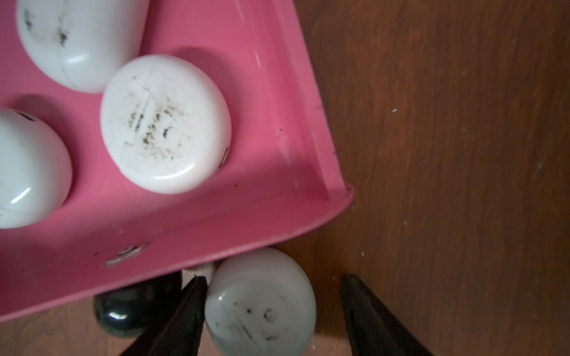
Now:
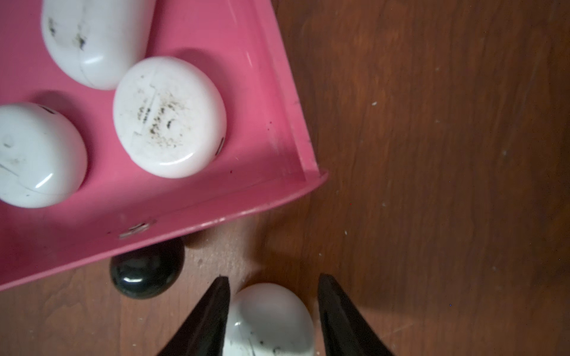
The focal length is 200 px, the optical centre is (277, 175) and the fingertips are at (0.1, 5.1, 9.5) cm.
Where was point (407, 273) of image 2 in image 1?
[431, 300]
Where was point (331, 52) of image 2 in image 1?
[346, 53]
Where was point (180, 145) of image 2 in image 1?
[178, 156]
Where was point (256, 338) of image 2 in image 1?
out of view
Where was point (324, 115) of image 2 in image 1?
[339, 122]
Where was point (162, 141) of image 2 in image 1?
[157, 153]
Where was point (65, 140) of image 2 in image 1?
[45, 151]
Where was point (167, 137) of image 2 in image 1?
[163, 148]
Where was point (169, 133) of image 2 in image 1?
[166, 143]
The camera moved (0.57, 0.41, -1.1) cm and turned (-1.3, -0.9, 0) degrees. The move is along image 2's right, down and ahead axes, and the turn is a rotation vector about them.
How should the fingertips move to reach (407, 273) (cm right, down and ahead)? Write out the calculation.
Same point in image 1: (431, 300)
Lens distortion: small
With the camera's turn undone = (431, 300) rotated by (1.3, 0.9, 0) degrees = (434, 295)
Disparity in x = 434 - 407 = 27 px
Pixels from centre = 434 - 277 = 157 px
Depth = (focal length · move right - pixels from centre · move ahead) / disparity = (200 · 0.57 - 157 · (-1.1)) / 27 = (114 - (-172.7)) / 27 = 286.7 / 27 = 10.6 cm
Right of the camera ≈ 6.9 cm
Down from the camera ≈ 4.9 cm
Offset = (right, down, depth) - fingertips = (6.9, 4.9, 10.6) - (0.1, 5.1, 9.5) = (6.8, -0.2, 1.1) cm
Is that point where the fingertips would close? no
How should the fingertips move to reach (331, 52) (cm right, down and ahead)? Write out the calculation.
Same point in image 1: (346, 53)
Lens distortion: small
With the camera's turn undone = (346, 53) rotated by (1.3, 0.9, 0) degrees = (351, 46)
Disparity in x = 351 - 331 = 20 px
Pixels from centre = 351 - 277 = 74 px
Depth = (focal length · move right - pixels from centre · move ahead) / disparity = (200 · 0.57 - 74 · (-1.1)) / 20 = (114 - (-81.4)) / 20 = 195.4 / 20 = 9.8 cm
Right of the camera ≈ 2.6 cm
Down from the camera ≈ -5.6 cm
Offset = (right, down, depth) - fingertips = (2.6, -5.6, 9.8) - (0.1, 5.1, 9.5) = (2.5, -10.7, 0.3) cm
Is that point where the fingertips would close? no
